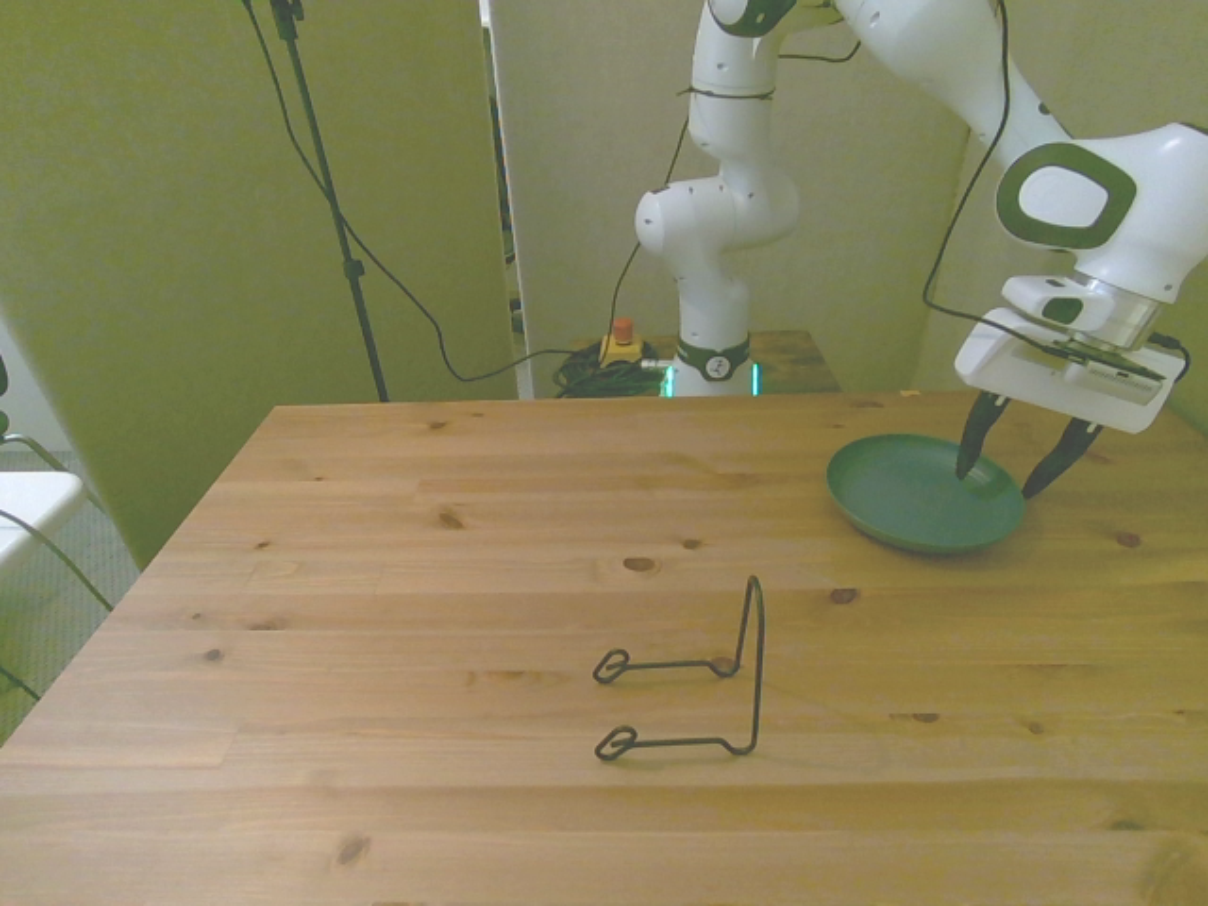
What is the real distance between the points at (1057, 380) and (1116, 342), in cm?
5.8
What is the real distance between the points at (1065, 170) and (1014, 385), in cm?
19.1
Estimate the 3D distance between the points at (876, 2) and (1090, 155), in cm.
24.6
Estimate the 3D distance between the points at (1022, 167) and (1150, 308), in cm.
16.5
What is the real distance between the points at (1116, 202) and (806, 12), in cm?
39.6
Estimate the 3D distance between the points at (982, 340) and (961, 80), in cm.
27.8
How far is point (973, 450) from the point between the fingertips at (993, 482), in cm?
5.7
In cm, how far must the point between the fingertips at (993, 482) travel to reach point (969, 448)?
6.1
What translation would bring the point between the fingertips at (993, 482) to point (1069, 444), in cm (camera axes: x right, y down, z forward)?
5.7, -3.9, -3.5
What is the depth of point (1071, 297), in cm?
63.8
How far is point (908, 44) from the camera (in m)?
0.70
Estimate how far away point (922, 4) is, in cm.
67.5
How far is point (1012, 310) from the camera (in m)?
0.67
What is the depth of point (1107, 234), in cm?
62.5
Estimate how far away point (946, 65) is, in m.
0.72
